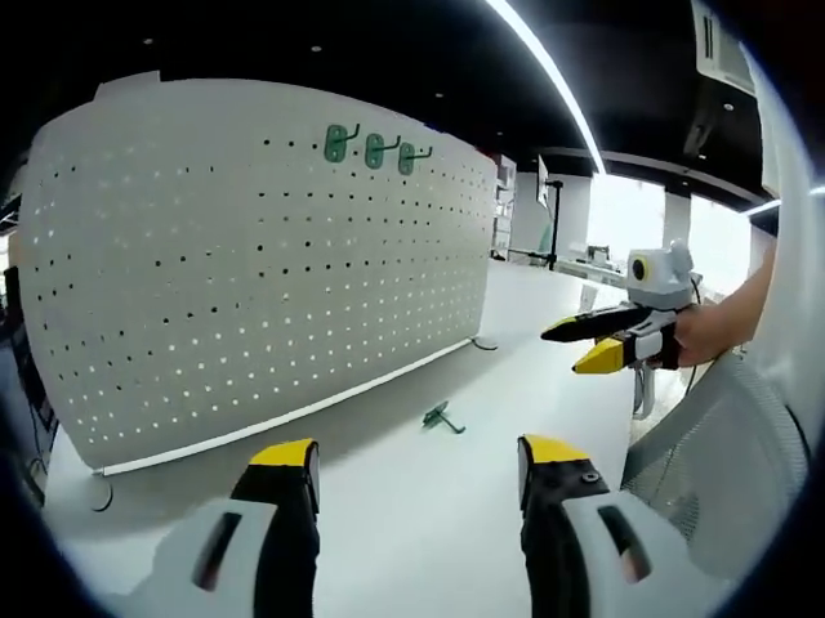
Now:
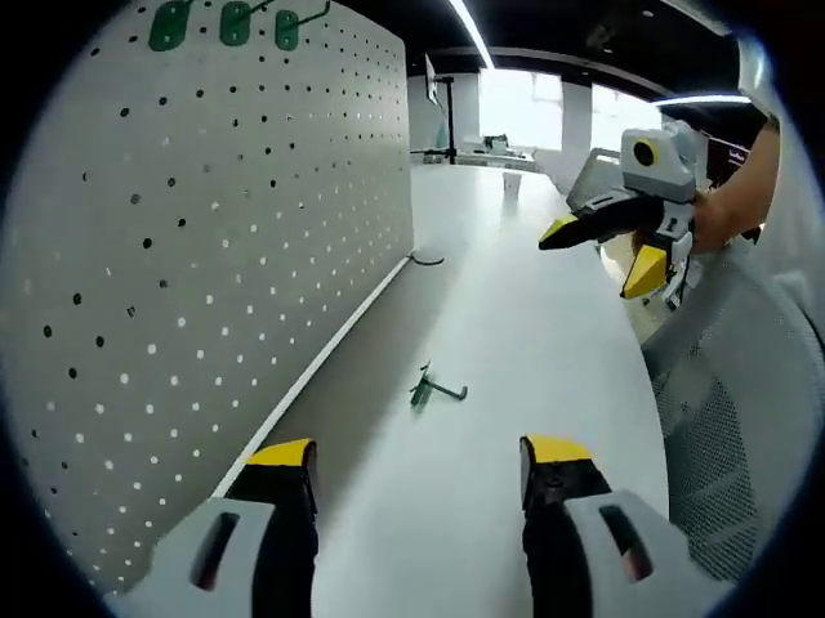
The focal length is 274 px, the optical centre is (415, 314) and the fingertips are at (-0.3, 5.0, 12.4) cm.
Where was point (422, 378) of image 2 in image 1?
[437, 409]
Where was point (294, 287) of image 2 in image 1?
[362, 332]
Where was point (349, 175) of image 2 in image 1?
[436, 267]
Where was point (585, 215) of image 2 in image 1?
[586, 318]
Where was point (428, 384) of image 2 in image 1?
[441, 416]
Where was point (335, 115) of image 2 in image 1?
[432, 223]
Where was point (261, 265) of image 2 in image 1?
[345, 311]
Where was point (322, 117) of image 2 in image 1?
[423, 224]
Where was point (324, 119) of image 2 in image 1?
[423, 225]
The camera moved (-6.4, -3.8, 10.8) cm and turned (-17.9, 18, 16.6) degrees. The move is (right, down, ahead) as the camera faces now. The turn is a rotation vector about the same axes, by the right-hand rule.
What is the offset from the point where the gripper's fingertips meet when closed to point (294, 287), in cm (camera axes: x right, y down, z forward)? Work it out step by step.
In image 1: (362, 332)
Lens distortion: too large to triangulate
Depth: about 21.2 cm
Right of the camera: about -10.1 cm
Down from the camera: about -2.2 cm
Offset = (right, down, depth) - fingertips = (-10.1, -2.2, 21.2) - (-0.3, 5.0, 12.4) = (-9.8, -7.2, 8.8) cm
Is that point where the fingertips would close? no
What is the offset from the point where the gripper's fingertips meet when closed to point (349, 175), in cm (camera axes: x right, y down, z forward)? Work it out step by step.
In image 1: (436, 267)
Lens distortion: too large to triangulate
Depth: about 24.8 cm
Right of the camera: about -6.7 cm
Down from the camera: about -14.2 cm
Offset = (right, down, depth) - fingertips = (-6.7, -14.2, 24.8) - (-0.3, 5.0, 12.4) = (-6.4, -19.2, 12.4) cm
Is that point where the fingertips would close? no
